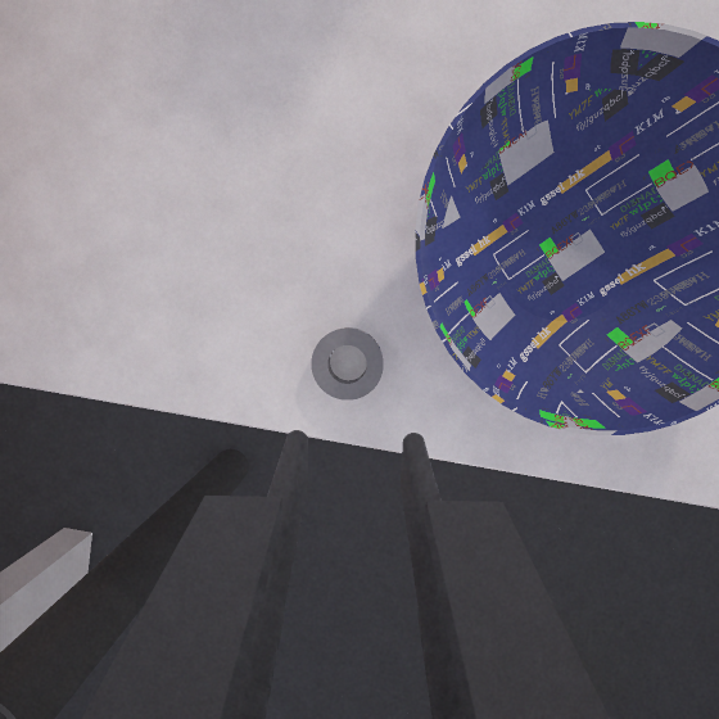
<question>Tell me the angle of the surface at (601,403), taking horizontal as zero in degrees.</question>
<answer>55</answer>
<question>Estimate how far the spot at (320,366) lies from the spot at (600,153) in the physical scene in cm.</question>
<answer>27</answer>
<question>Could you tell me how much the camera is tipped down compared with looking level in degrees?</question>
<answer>84</answer>
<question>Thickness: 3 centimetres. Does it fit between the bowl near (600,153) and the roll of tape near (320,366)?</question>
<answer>Yes.</answer>
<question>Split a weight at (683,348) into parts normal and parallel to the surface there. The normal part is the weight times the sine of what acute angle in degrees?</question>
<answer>42</answer>
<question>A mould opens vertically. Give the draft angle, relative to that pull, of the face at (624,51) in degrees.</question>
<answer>29</answer>
